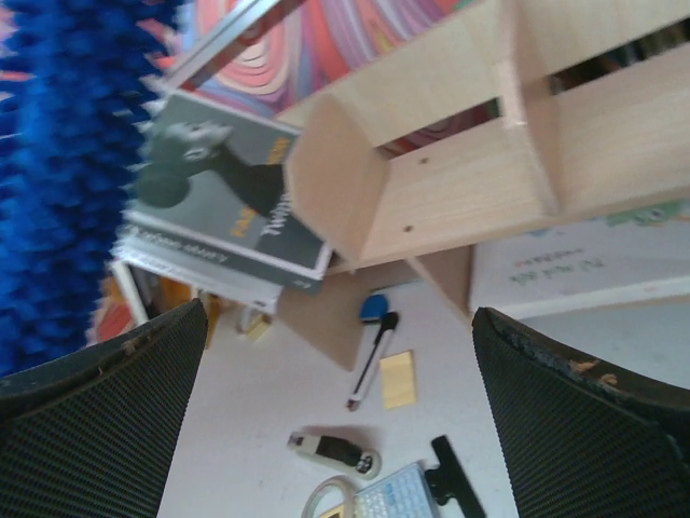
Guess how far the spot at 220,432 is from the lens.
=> The spot at 220,432 sits about 79.4cm away.
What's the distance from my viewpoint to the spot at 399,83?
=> Looks like 40.3cm.
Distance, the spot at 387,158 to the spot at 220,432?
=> Best guess: 59.9cm.
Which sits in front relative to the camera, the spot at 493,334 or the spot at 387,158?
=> The closer one is the spot at 493,334.
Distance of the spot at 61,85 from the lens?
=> The depth is 21.3cm.
